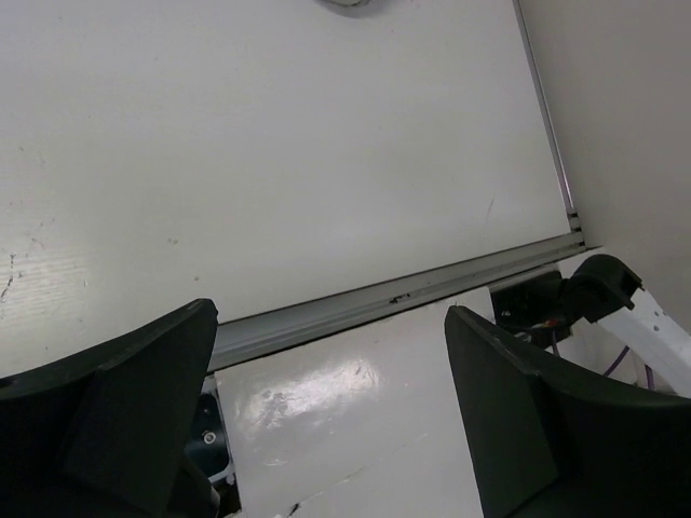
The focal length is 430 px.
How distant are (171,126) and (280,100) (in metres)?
0.128

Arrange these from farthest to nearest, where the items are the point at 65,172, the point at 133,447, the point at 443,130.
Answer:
the point at 443,130 → the point at 65,172 → the point at 133,447

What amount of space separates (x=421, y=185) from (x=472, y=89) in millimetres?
223

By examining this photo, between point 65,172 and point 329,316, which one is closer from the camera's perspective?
point 65,172

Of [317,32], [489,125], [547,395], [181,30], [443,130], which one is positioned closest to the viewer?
[547,395]

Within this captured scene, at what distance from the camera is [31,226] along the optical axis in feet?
1.072

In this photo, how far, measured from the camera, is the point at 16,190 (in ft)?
1.066

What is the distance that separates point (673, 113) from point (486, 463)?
85.6 centimetres

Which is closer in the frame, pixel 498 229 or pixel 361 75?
pixel 361 75

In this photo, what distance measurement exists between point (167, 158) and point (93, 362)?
346mm

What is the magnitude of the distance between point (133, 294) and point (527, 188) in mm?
628

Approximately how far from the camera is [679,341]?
528 mm

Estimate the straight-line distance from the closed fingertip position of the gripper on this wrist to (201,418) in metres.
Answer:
0.278

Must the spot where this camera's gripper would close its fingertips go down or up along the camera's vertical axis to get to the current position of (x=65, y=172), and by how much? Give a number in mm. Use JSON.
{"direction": "up", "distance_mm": 91}

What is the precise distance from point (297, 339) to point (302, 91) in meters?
0.283

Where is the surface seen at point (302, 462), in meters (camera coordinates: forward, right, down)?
(0.416, -0.042, 0.197)

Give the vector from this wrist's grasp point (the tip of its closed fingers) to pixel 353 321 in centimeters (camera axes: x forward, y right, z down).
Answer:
(33.3, 1.5, 4.9)

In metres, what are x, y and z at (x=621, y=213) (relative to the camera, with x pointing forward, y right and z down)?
(0.802, 0.527, -0.095)

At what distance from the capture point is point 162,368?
0.355ft

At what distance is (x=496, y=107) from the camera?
2.313 feet

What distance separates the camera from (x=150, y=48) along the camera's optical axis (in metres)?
0.399

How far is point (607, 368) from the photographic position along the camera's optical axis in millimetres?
769

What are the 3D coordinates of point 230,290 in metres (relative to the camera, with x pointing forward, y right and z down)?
(0.408, -0.110, 0.027)

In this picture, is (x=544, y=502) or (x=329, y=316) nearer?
(x=544, y=502)

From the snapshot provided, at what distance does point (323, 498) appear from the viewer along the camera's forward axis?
16.69 inches

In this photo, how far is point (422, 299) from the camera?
0.547m

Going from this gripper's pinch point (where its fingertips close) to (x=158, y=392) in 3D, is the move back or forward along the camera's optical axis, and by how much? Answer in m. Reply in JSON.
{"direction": "back", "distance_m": 0.044}
